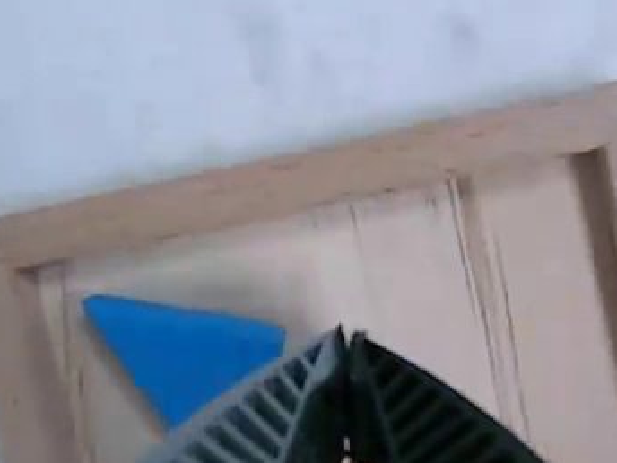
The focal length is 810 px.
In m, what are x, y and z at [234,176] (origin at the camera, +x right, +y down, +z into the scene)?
(-0.011, -0.008, 0.127)

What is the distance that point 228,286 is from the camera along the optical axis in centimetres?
13.2

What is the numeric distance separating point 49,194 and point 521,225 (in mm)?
76

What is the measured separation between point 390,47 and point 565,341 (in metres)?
0.055

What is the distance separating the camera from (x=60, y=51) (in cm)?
13.4

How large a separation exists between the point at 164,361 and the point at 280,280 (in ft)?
0.072

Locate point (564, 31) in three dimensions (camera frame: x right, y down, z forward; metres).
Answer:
(0.040, -0.032, 0.125)

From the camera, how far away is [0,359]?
0.134 metres

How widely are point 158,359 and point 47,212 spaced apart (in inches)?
1.12

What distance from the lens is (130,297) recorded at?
0.134 m

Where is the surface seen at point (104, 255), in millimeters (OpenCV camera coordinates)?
(-32, 4, 133)

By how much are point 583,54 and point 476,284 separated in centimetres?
4.0

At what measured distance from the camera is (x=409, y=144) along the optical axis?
4.86 inches

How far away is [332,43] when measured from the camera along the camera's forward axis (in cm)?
12.9

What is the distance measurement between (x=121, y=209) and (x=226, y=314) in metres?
0.023

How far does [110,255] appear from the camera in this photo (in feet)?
0.437

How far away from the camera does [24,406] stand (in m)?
0.134

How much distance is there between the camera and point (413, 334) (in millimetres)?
131
